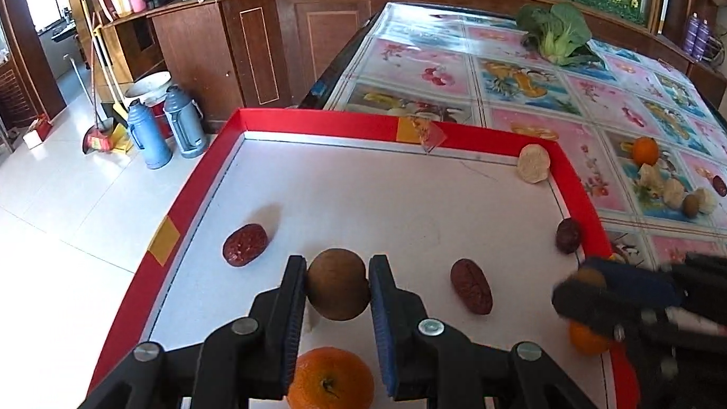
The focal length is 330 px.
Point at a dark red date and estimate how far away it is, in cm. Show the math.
Position in the image: (248, 241)
Endpoints: (235, 231), (254, 258)
Size in pixels = sqrt((254 - 235)**2 + (258 - 231)**2) = 33 px
Actual size ~ 1.8 cm
Depth = focal length * actual size / size in pixels = 330 * 1.8 / 33 = 18.0 cm
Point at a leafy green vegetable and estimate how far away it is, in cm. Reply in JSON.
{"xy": [557, 33], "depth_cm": 36.4}
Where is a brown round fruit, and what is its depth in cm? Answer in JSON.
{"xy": [337, 285], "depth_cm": 10.8}
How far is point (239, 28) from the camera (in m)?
1.248
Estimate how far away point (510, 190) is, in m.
0.213
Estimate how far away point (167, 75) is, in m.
1.513
